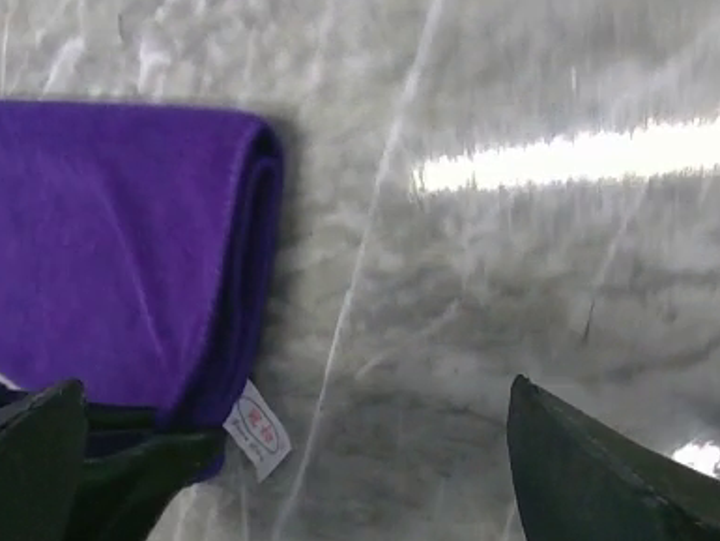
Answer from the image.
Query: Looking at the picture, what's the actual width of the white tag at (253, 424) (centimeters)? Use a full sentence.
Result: In reality, the white tag at (253, 424) is 2.7 cm wide.
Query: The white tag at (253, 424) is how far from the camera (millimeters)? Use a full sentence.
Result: The white tag at (253, 424) sits 272 mm from the camera.
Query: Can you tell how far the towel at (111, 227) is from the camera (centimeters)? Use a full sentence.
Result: Looking through the camera, the towel at (111, 227) is about 30.6 cm away.
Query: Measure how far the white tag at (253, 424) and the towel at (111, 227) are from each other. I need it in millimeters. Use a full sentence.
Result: The white tag at (253, 424) and the towel at (111, 227) are 104 mm apart.
